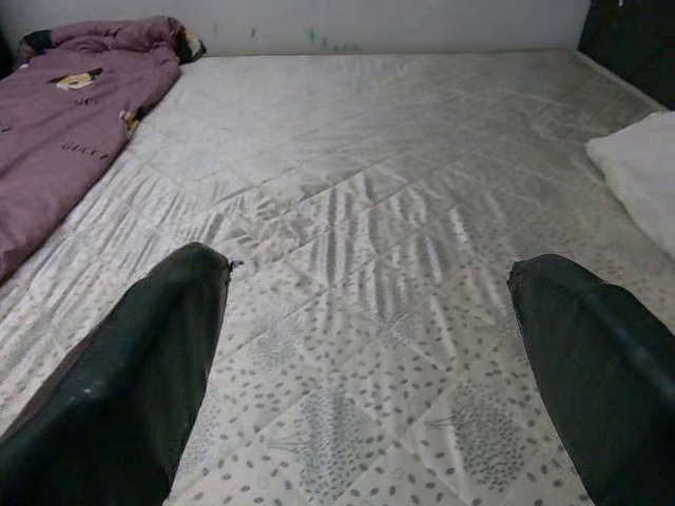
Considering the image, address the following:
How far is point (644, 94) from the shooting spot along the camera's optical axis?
1013 mm

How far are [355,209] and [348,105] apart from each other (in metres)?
0.424

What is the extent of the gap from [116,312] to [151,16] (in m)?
1.500

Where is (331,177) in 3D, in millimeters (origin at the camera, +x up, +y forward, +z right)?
(130, 770, -9)

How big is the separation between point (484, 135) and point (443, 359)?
0.584 metres

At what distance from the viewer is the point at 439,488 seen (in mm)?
369

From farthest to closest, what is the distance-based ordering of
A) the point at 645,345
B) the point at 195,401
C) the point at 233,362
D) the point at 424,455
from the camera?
the point at 233,362, the point at 424,455, the point at 195,401, the point at 645,345

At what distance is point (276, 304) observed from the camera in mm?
538

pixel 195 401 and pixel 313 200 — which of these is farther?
pixel 313 200

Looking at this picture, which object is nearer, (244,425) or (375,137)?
(244,425)

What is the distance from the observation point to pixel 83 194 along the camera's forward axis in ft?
2.449

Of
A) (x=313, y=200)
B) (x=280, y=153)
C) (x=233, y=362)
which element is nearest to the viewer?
(x=233, y=362)

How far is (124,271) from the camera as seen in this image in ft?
1.947

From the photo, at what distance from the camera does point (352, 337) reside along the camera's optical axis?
49.5 cm

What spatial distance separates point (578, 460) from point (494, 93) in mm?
1126

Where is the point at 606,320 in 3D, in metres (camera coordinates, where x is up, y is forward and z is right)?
(-0.012, 0.070, 0.044)

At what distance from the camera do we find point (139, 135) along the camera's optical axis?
925mm

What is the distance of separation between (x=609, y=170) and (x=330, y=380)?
58.5cm

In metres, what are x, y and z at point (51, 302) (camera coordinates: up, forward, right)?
(-0.066, 0.553, -0.367)

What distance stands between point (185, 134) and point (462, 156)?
1.900 feet

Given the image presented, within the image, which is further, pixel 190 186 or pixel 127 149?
pixel 127 149

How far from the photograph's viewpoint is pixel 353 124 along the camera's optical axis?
3.080ft

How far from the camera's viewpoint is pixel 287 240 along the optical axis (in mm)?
635
